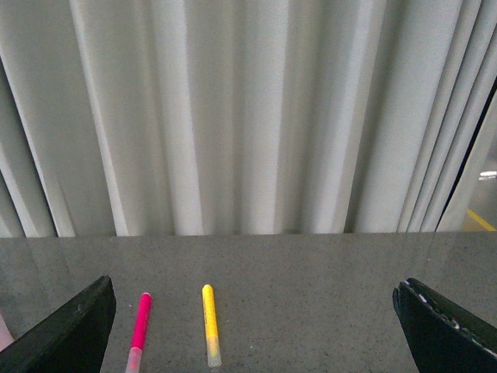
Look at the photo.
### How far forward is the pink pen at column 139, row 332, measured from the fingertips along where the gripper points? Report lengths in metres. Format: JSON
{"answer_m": 0.23}

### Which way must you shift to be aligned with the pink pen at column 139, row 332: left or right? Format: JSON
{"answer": "left"}

